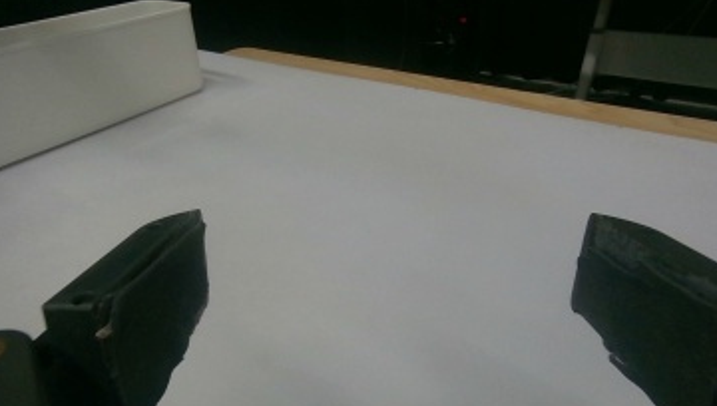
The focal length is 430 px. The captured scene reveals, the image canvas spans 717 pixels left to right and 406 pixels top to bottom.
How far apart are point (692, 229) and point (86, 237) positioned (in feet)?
1.251

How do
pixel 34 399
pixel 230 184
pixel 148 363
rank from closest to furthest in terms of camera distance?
1. pixel 34 399
2. pixel 148 363
3. pixel 230 184

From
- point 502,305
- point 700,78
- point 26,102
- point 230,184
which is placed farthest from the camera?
point 700,78

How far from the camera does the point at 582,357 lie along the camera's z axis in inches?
7.62

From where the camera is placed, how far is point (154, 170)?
1.166ft

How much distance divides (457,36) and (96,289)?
1.979 meters

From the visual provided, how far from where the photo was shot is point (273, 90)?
497 millimetres

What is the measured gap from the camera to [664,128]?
15.31 inches

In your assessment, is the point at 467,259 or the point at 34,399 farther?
the point at 467,259

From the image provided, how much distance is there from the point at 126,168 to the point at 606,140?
39.9 cm

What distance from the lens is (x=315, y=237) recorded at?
272 mm

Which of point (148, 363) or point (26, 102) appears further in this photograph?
point (26, 102)

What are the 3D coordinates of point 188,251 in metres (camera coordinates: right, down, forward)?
(-0.033, 0.009, 0.082)

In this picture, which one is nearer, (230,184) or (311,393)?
(311,393)

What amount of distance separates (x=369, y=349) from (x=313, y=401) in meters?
0.035

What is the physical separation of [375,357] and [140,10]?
1.652 feet

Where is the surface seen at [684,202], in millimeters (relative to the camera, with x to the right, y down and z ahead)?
(210, -1, 283)

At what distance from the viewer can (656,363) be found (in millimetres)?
68

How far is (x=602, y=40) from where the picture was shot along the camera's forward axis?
1526mm

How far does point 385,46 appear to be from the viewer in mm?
1660

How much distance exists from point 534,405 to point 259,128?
328mm

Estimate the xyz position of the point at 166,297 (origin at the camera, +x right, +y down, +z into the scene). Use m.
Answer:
(-0.034, 0.017, 0.075)

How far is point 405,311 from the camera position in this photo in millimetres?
220
